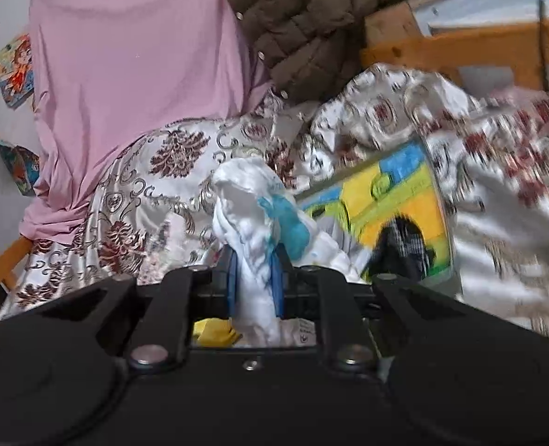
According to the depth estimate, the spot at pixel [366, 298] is 0.09 m from the camera.
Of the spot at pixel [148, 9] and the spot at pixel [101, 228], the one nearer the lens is the spot at pixel [101, 228].
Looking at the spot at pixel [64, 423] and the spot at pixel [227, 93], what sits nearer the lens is the spot at pixel [64, 423].
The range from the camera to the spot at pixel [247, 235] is 0.13 m.
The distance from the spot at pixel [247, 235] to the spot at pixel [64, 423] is 0.09 m.
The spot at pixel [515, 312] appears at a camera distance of 0.25 m.
